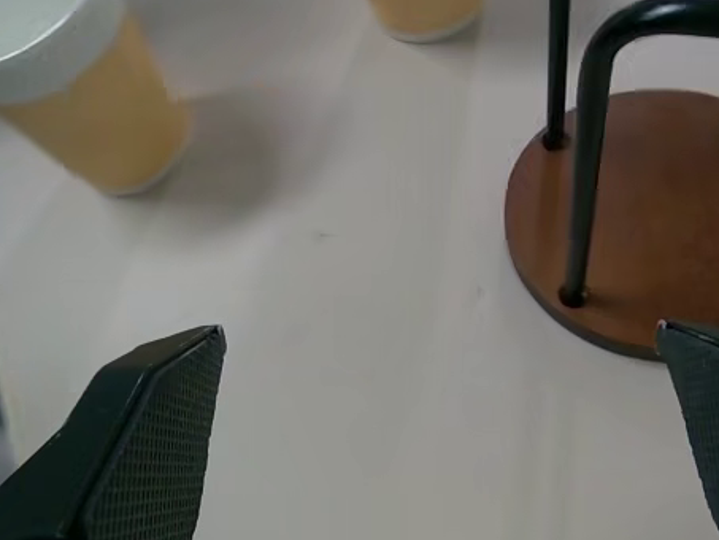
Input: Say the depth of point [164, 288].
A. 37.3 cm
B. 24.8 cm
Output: B.
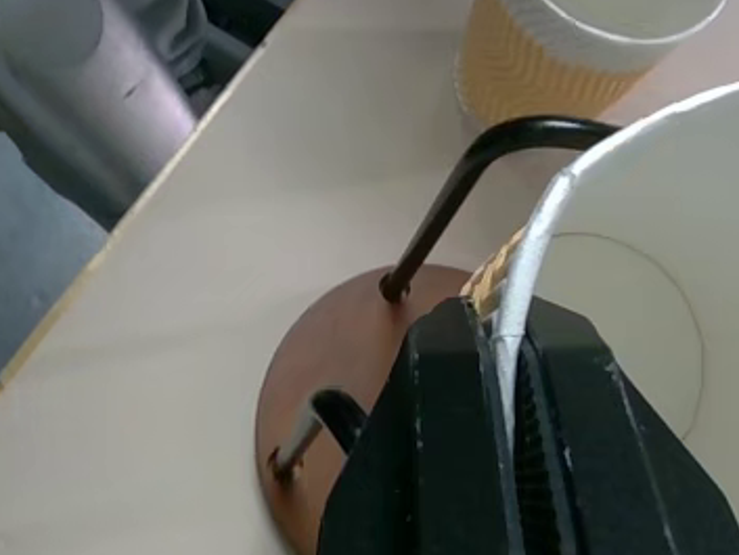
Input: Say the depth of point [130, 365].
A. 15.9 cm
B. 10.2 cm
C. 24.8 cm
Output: C.
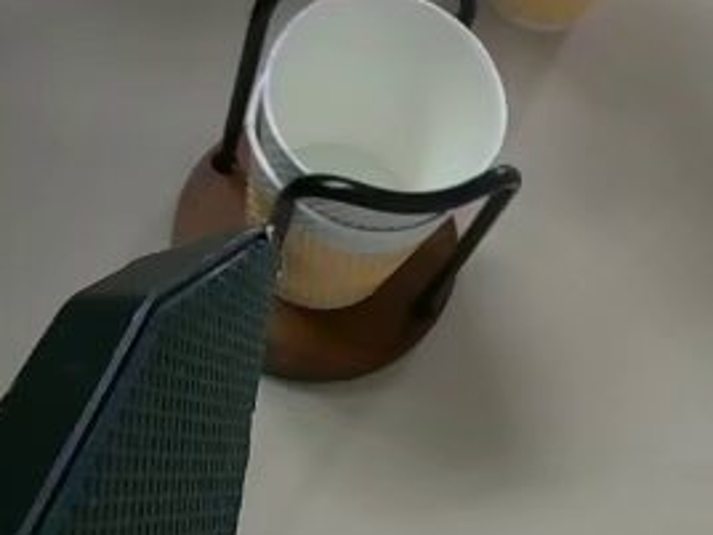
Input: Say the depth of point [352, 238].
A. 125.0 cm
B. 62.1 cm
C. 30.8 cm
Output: C.
